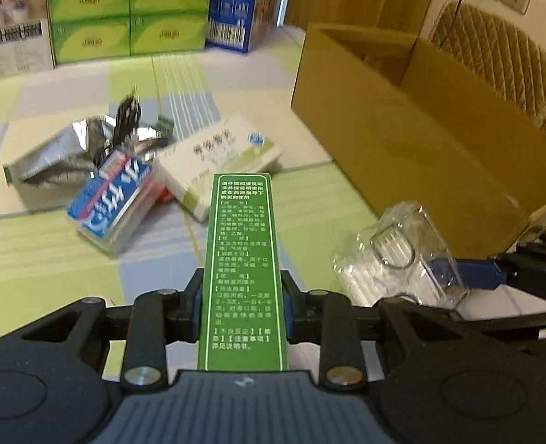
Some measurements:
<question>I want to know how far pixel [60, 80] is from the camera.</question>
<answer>Looks like 42.8 centimetres.</answer>
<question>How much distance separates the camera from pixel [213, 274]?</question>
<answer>Looks like 13.0 centimetres.</answer>
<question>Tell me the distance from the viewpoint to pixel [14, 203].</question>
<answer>Roughly 27.9 centimetres from the viewpoint.</answer>
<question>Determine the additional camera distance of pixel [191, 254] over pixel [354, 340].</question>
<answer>Around 21.5 centimetres deeper.</answer>
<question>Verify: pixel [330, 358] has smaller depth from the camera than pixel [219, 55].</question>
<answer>yep</answer>
